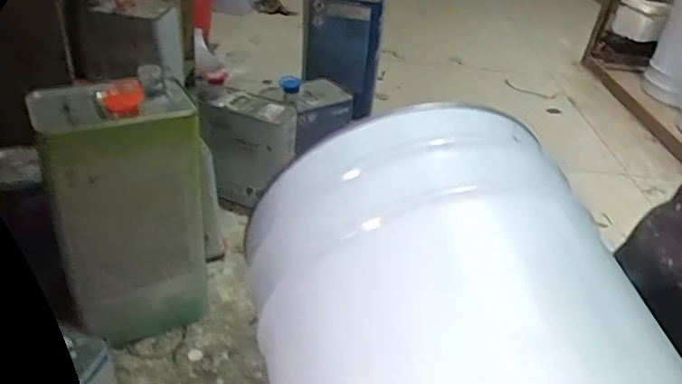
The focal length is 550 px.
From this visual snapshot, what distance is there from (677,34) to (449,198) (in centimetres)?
142.1

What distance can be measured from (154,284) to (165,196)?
123 millimetres

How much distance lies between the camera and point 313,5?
3.367ft

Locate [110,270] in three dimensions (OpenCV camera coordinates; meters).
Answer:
(-0.271, 0.092, 0.647)

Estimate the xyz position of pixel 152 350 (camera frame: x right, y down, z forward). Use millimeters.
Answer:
(-245, 207, 714)

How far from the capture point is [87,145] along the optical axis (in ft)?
1.803

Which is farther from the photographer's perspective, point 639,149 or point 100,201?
point 639,149

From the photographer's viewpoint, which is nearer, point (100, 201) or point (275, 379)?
point (275, 379)

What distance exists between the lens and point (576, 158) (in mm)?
1247

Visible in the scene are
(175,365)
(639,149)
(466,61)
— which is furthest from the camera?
(466,61)

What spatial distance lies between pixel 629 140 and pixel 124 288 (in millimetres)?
1158

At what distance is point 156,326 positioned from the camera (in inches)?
28.50

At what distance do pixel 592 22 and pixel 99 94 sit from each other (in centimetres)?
155.7

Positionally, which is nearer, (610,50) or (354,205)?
(354,205)

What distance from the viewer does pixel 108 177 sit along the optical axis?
0.574 meters

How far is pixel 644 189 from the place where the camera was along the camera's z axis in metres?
1.140

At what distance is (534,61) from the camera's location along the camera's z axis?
5.298 ft

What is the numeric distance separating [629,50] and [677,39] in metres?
0.209

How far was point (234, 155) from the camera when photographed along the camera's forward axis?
0.922 m

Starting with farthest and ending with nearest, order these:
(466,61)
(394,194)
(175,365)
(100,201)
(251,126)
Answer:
(466,61) → (251,126) → (175,365) → (100,201) → (394,194)

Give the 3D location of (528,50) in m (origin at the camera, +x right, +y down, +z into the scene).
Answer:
(0.552, -0.417, 1.615)

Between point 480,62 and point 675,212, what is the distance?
121.4cm

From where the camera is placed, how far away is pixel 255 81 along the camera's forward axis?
1465 mm
